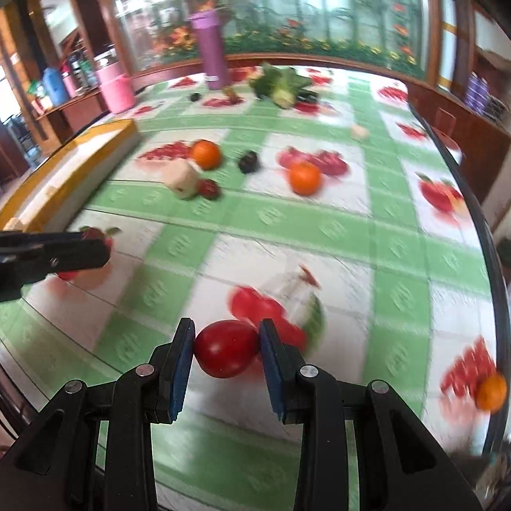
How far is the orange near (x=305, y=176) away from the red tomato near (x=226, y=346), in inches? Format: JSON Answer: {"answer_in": 7}
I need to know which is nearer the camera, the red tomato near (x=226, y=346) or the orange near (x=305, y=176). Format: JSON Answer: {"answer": "red tomato"}
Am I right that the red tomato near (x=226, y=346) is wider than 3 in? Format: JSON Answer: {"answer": false}
